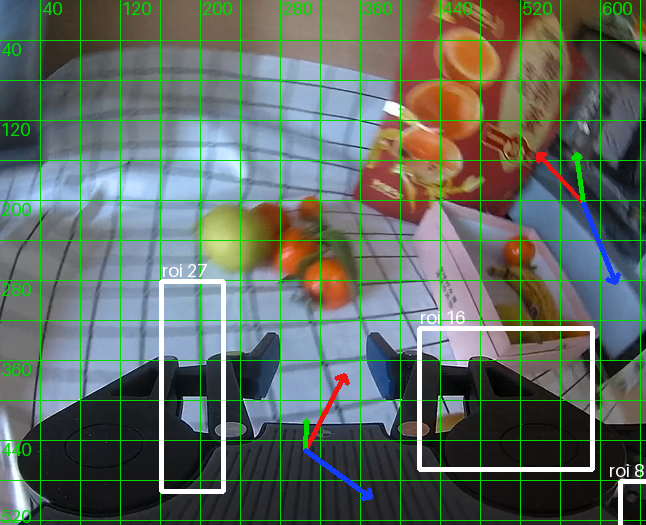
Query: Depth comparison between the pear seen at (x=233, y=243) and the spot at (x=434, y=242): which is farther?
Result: My answer is the spot at (x=434, y=242).
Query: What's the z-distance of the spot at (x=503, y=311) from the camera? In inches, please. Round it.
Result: The spot at (x=503, y=311) sits about 10 in away.
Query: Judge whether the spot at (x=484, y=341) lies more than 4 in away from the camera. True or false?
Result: True.
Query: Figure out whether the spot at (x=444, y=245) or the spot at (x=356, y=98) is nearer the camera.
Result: The spot at (x=444, y=245), by the look of it.
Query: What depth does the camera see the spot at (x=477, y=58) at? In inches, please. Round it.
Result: About 10 in from the camera.
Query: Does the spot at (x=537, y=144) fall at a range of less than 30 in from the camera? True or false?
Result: True.
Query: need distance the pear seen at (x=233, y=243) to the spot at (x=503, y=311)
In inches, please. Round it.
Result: Best guess: 10 in.
